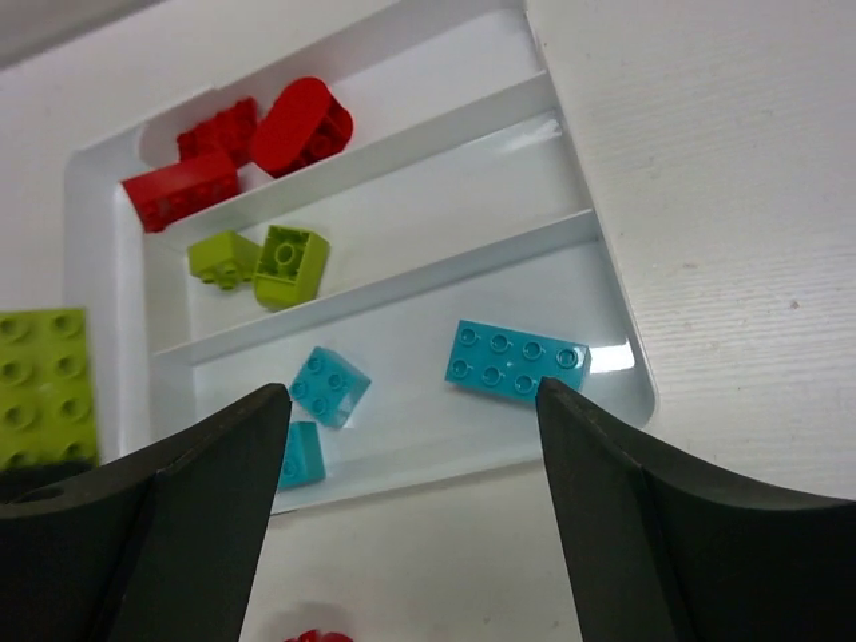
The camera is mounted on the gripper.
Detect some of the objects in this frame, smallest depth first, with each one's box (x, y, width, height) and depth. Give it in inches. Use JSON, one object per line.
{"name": "green toy brick", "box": [0, 309, 98, 162], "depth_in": 7.4}
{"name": "blue toy brick", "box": [445, 320, 146, 84], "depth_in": 10.0}
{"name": "blue toy brick", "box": [277, 421, 49, 69], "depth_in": 10.9}
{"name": "blue toy brick", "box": [290, 348, 80, 79], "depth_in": 10.9}
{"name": "white divided tray", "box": [66, 0, 588, 512], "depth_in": 11.8}
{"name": "green toy brick", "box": [254, 226, 75, 84], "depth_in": 11.9}
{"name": "green toy brick", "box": [187, 231, 74, 59], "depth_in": 12.0}
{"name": "red object", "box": [250, 76, 103, 102], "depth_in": 12.0}
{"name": "red object", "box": [122, 151, 117, 82], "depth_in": 12.1}
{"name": "red object", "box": [177, 98, 80, 69], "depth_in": 13.5}

